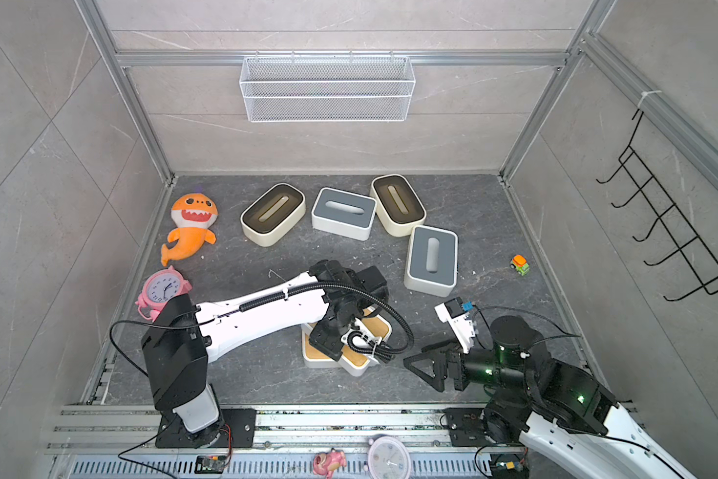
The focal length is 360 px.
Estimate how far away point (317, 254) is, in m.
1.033
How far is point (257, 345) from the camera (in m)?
0.862
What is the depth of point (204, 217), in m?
1.027
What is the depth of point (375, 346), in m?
0.634
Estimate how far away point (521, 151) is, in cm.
117.6
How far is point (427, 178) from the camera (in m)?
1.228
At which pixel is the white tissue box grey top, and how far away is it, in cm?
(433, 255), 99.8 cm
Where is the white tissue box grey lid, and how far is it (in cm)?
(352, 213), 104.9 cm
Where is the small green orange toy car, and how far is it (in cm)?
(520, 263), 98.1 cm
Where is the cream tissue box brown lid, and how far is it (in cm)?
(400, 208), 106.0 cm
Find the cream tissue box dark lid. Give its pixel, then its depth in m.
(266, 221), 1.025 m
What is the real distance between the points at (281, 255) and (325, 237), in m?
0.141
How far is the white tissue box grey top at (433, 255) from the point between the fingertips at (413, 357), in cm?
37.0
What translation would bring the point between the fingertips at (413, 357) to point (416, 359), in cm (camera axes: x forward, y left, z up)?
-5.7, 1.0, 2.0
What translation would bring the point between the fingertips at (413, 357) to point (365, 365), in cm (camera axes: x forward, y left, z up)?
3.6, 9.0, -3.2
